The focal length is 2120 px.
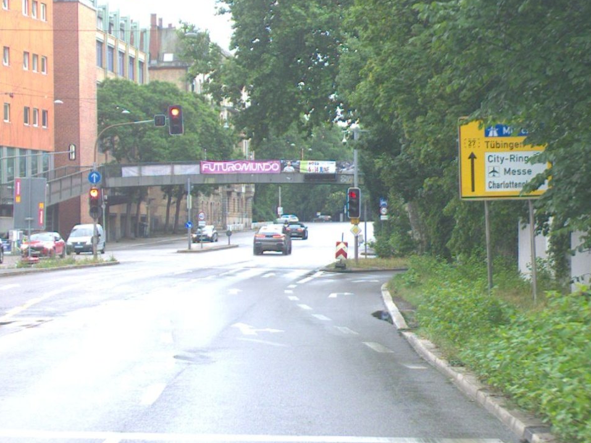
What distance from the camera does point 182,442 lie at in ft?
54.3

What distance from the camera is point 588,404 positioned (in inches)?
564

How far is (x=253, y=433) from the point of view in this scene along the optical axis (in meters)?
17.5

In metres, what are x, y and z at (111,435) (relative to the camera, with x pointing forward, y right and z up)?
(16.96, -1.47, -1.70)

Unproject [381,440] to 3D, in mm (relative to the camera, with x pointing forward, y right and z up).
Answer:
(16885, 684, -1737)

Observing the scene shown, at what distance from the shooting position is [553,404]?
17433mm

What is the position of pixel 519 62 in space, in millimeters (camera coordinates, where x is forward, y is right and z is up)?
(29451, 3125, 2196)

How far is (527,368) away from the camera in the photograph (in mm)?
18452

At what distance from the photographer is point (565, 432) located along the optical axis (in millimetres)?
16600

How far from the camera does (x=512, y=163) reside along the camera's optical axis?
38.2 meters

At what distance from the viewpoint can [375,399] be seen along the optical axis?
2170 centimetres

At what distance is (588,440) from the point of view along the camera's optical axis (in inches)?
568
